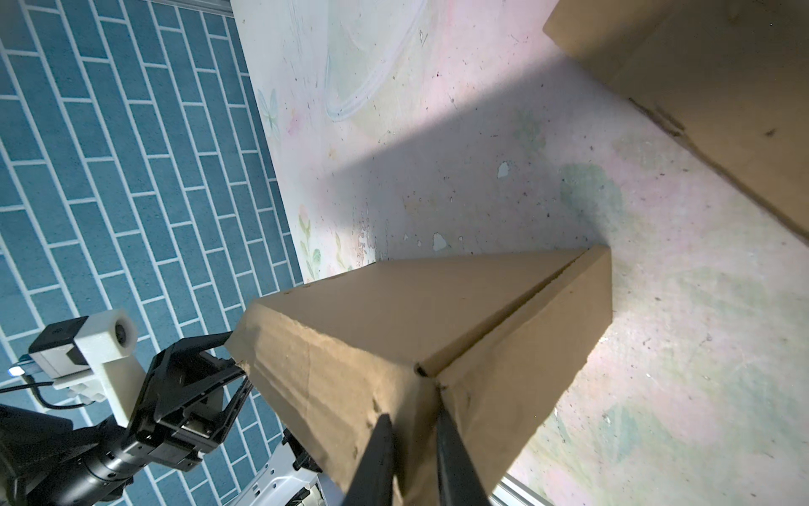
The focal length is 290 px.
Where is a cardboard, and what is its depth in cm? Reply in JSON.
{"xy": [478, 332], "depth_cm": 10.8}
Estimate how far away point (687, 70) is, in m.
0.137
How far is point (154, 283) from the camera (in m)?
0.569
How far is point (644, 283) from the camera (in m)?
0.177
